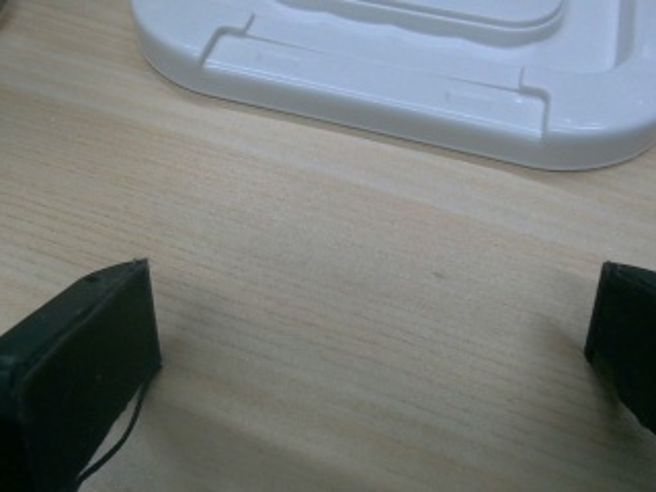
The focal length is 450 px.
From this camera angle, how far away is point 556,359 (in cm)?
9.5

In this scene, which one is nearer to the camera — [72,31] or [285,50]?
[285,50]

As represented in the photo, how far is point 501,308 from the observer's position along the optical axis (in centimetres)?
10.1

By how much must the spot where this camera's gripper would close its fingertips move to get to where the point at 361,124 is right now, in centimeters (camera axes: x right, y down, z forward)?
(0.0, -4.0, 1.0)

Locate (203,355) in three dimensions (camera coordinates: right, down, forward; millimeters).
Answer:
(-27, 24, 97)

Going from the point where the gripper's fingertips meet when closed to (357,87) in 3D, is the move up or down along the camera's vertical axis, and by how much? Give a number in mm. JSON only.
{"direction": "up", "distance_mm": 49}

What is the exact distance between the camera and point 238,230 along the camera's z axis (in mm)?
111

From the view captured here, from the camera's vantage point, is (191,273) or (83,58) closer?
(191,273)

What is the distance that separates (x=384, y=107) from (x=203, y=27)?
0.191 ft

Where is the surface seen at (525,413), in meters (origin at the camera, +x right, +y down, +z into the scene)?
(0.040, 0.034, 0.090)

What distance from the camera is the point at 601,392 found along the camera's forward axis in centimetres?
9.2

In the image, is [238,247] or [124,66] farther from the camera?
[124,66]

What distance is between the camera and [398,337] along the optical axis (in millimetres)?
98

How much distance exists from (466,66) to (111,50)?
0.361 ft

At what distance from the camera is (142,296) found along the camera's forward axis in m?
0.077

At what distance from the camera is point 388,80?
0.120 meters

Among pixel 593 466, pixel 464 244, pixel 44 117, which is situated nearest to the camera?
pixel 593 466

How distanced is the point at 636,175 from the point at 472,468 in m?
0.088

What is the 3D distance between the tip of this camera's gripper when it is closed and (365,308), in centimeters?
1.4

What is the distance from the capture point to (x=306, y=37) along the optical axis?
5.16 inches

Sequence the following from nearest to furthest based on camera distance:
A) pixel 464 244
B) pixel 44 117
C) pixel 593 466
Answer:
pixel 593 466
pixel 464 244
pixel 44 117

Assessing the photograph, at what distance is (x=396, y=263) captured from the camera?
0.106 m

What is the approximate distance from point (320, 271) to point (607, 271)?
58 mm

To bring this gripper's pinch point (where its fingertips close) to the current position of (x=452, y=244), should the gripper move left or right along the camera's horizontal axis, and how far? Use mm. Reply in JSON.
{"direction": "right", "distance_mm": 20}

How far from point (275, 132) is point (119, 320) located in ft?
0.237

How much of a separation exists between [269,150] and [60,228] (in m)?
0.056

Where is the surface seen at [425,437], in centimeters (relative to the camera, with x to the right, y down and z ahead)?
(1.9, 3.8, 8.9)
